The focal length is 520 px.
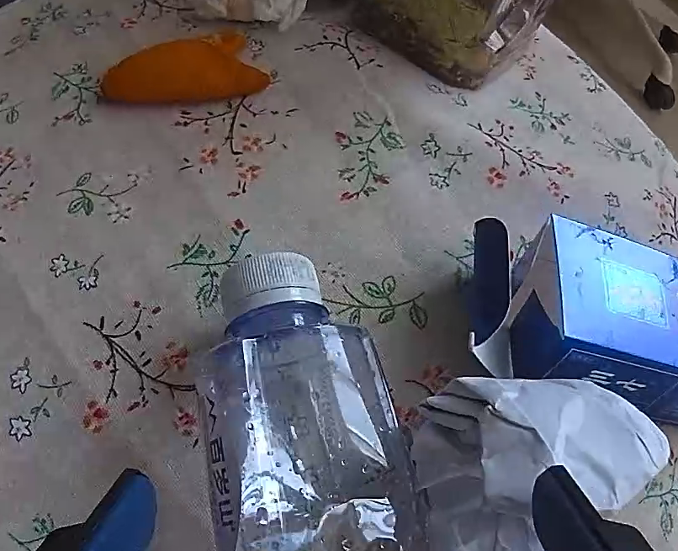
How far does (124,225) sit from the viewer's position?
0.624 ft

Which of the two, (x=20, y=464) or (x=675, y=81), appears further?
(x=675, y=81)

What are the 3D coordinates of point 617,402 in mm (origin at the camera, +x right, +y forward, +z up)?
(85, 139, -37)

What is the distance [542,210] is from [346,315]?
0.112 m

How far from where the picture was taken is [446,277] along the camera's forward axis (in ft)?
0.673

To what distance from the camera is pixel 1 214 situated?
0.182 metres

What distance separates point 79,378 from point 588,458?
0.161 meters

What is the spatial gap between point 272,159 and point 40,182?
0.100 metres

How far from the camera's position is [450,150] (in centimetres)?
23.7

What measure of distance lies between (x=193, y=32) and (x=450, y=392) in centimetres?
22.1

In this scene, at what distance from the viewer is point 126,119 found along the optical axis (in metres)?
0.214

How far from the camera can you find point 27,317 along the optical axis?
0.166m

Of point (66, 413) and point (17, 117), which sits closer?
point (66, 413)

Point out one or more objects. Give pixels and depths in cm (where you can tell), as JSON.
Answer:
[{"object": "orange peel", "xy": [181, 79], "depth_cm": 21.1}, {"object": "blue carton", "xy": [627, 319], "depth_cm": 16.6}, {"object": "crumpled white paper", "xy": [526, 462], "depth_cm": 12.2}, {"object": "crushed clear plastic bottle", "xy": [324, 453]}]

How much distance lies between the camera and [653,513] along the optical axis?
0.565 ft

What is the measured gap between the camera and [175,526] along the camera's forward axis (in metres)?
0.145

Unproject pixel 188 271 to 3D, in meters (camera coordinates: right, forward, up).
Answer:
(-0.056, 0.187, 0.002)

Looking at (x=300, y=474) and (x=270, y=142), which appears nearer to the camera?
(x=300, y=474)
